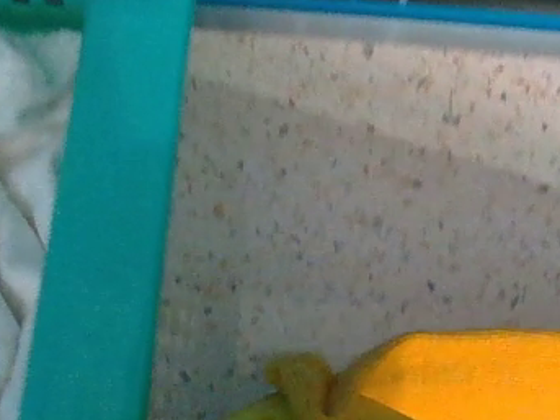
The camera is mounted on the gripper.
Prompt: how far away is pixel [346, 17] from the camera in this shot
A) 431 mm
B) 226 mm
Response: B

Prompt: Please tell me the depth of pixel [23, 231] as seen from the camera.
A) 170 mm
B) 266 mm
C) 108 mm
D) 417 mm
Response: A

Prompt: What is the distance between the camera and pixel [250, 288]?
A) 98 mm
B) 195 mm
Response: B

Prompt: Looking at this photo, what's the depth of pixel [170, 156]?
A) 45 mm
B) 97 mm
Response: B

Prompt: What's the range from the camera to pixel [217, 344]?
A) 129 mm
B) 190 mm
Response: B

